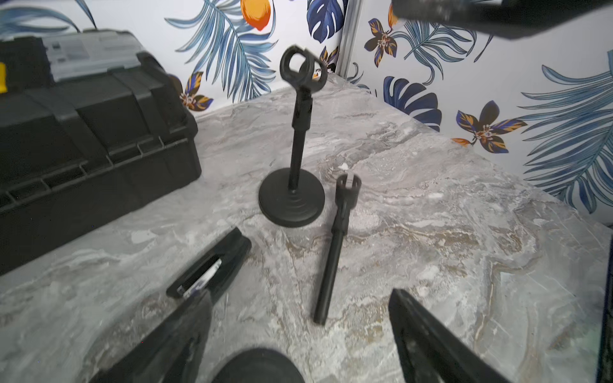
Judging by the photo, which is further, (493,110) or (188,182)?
(493,110)

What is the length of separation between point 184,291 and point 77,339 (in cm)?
11.1

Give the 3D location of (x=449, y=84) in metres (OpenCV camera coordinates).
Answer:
(0.369, -0.227, 0.538)

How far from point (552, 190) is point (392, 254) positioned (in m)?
0.45

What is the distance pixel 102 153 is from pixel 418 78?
2.247ft

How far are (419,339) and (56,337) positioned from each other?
356mm

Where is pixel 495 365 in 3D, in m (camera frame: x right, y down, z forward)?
(0.224, 0.201, 0.249)

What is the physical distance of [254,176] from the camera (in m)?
0.41

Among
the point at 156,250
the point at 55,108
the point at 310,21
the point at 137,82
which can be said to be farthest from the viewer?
the point at 310,21

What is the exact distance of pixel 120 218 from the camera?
32.1 cm

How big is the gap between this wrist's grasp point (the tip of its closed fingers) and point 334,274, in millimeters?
206

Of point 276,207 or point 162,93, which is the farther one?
point 276,207

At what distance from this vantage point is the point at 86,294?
256 millimetres

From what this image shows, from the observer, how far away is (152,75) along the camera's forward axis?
25.5 centimetres

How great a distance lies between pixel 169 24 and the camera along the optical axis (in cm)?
39.1

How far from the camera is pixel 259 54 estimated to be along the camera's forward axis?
0.55 m

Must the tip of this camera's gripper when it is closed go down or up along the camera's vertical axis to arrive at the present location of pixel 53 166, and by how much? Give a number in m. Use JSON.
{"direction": "up", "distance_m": 0.063}

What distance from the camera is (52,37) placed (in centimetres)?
26.5

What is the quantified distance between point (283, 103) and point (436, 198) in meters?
0.41

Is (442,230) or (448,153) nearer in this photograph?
(442,230)

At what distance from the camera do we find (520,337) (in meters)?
0.27

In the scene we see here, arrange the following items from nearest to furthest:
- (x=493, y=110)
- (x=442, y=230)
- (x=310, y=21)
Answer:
(x=442, y=230) → (x=493, y=110) → (x=310, y=21)

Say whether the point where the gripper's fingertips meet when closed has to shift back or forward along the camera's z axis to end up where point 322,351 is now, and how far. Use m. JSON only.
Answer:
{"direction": "forward", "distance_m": 0.149}

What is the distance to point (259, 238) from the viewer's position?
325 millimetres

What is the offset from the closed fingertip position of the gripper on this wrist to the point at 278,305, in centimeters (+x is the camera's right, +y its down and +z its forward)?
(-3.0, 9.7, 17.5)

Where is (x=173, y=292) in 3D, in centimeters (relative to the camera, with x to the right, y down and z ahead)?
(-14.7, 11.9, 24.4)

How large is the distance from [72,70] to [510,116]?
0.74 metres
